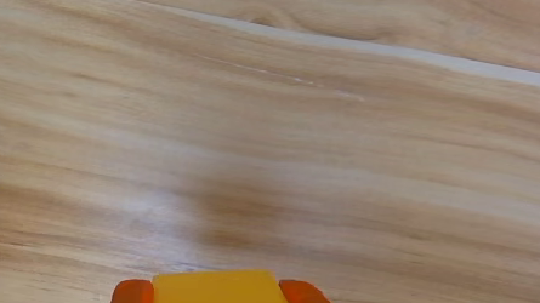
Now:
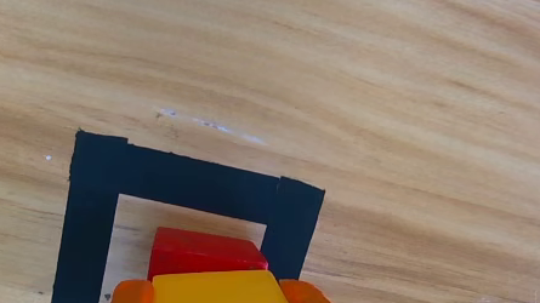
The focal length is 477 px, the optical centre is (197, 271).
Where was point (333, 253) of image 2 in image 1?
[11, 226]
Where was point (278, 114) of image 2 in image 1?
out of view
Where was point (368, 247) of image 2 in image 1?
[38, 220]
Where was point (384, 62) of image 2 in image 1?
[13, 62]
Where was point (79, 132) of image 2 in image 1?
out of view
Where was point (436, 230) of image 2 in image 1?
[93, 203]
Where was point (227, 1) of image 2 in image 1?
out of view
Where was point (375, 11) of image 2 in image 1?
out of view
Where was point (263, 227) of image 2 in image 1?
out of view
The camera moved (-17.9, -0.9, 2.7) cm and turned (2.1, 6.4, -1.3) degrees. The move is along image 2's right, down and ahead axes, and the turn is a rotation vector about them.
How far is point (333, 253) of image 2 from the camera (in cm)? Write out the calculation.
Same point in image 1: (11, 226)
Lens distortion: small
Without the rotation = (11, 226) rotated by (-2.1, -6.4, 1.3) degrees = (-52, 237)
Shift in x = -52 − 333 = -385 px
Pixels from centre = -52 − 197 = -249 px
Depth = (focal length × move right − pixels from centre × move ahead) / shift = (477 × (-17.9) − (-249) × 2.7) / (-385) = (-8538.3 − (-672.3)) / (-385) = -7866 / (-385) = 20.4 cm
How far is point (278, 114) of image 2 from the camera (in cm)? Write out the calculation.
Same point in image 1: out of view, so can't triangulate
Estimated depth ≈ 18.7 cm
